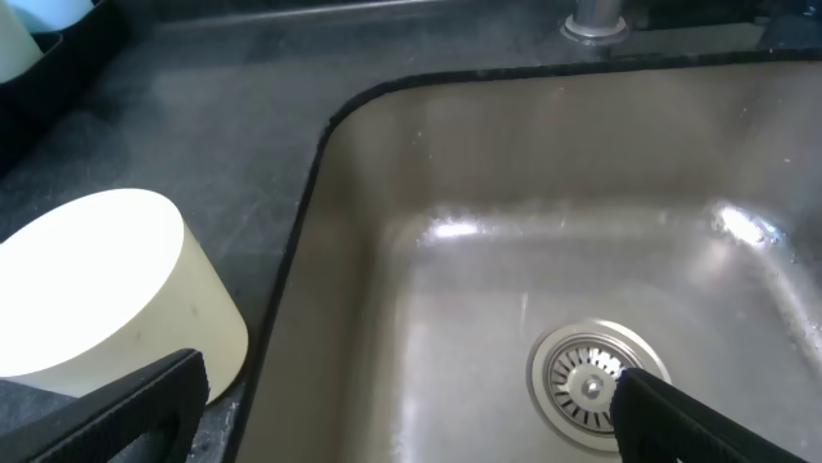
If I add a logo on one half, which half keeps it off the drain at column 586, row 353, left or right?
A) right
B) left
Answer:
B) left
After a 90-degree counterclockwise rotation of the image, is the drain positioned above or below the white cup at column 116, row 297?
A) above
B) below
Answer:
A) above
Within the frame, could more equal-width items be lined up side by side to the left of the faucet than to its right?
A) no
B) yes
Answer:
B) yes
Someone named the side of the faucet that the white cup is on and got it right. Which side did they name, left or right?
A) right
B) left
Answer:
B) left
